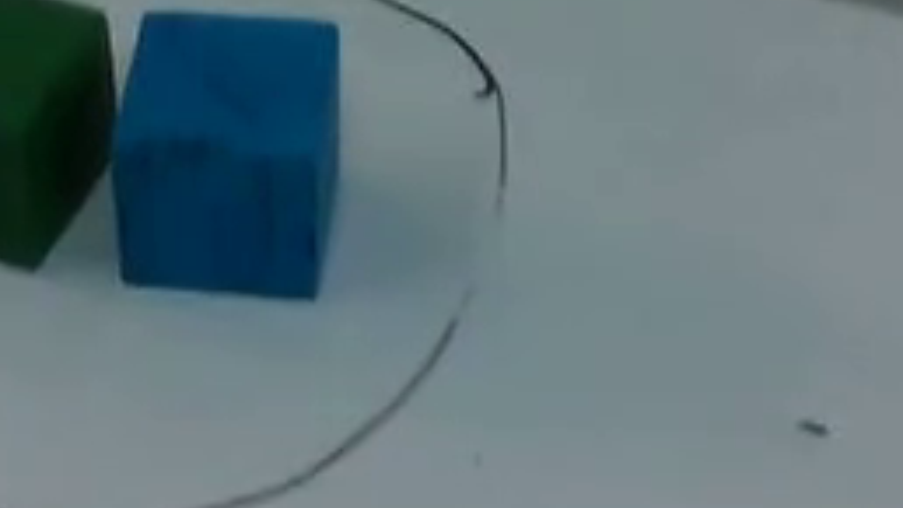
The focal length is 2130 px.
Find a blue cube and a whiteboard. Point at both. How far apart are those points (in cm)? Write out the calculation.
Blue cube: at (222, 152), depth ≈ 49.1 cm
Whiteboard: at (750, 268), depth ≈ 52.7 cm
Offset in the image plane ≈ 13.4 cm
Depth offset = 52.7 - 49.1 = 3.6 cm
Total distance = sqrt(offset in the image plane^2 + depth offset^2) = sqrt(13.4^2 + 3.6^2) = 13.9 cm
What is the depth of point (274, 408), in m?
0.500
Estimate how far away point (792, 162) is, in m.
0.555
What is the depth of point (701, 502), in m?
0.475
